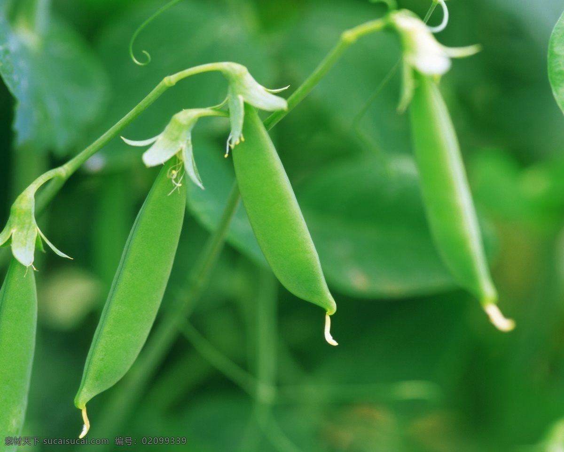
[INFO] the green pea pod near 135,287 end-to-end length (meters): 0.07
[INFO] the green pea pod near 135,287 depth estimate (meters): 0.22
